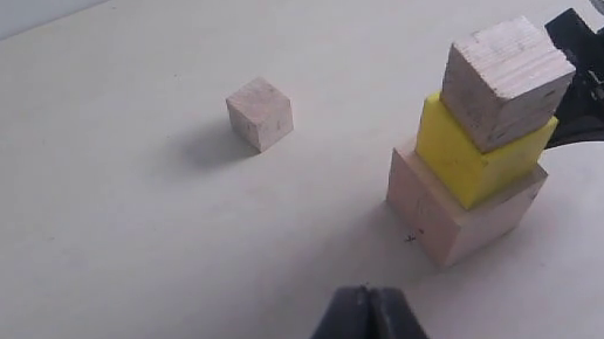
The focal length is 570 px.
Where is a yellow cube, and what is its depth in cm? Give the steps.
Pixel: (472, 174)
Edges: (417, 143), (532, 168)
Span in pixels = √((532 - 417)² + (168 - 143)²) = 118 px
True span ≈ 8.0 cm
Depth = focal length × true span / span in pixels = 570 × 8.0 / 118 = 38.6 cm
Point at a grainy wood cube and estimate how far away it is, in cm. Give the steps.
Pixel: (259, 109)
Edges: (242, 88), (279, 138)
Span in pixels = √((279 - 242)² + (138 - 88)²) = 62 px
True span ≈ 5.2 cm
Depth = focal length × true span / span in pixels = 570 × 5.2 / 62 = 47.8 cm
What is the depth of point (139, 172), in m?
0.485
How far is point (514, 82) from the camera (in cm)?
31.0
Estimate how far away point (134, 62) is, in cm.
54.7
